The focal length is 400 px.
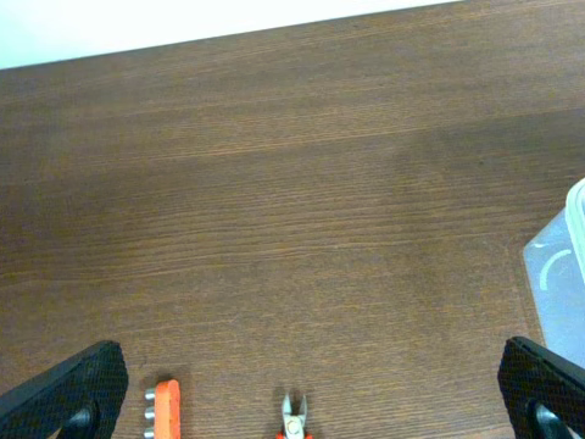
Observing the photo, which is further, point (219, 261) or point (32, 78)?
point (32, 78)

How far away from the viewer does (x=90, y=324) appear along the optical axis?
1.089ft

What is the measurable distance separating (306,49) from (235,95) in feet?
0.283

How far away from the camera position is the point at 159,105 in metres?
0.403

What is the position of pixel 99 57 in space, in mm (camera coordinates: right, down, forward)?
(-210, -176, 441)

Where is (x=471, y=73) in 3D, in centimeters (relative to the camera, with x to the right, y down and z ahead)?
(16.7, -13.6, 35.8)

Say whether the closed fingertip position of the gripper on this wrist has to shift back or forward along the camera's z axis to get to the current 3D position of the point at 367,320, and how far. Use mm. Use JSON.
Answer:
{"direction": "forward", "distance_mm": 201}

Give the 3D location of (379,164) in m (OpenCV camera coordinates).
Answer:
(0.076, -0.048, 0.341)

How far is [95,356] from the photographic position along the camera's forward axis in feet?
0.282

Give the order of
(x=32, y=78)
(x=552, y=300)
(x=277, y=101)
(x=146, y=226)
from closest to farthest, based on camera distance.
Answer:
1. (x=552, y=300)
2. (x=146, y=226)
3. (x=277, y=101)
4. (x=32, y=78)

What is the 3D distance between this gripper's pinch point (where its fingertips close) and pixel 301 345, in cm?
21.2

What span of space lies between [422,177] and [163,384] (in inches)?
10.19

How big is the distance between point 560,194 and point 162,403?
343 millimetres

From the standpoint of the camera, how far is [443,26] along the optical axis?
38.3cm

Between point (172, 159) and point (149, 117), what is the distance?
5.8 cm

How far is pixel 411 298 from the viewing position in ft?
0.974

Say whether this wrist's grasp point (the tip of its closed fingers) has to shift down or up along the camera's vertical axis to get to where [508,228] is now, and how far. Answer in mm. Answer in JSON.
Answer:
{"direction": "up", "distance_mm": 27}

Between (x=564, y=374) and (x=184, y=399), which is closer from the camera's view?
(x=564, y=374)

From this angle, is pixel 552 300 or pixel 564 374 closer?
pixel 564 374

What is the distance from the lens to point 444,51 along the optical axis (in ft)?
1.221

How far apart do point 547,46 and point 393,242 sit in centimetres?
24.4

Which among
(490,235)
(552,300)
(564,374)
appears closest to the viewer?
(564,374)

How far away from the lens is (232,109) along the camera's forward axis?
388 mm

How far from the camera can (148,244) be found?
350mm

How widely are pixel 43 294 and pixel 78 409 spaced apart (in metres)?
0.320

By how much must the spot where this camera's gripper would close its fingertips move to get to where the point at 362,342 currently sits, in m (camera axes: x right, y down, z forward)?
(0.048, 0.057, 0.197)

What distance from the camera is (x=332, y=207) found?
1.095 ft
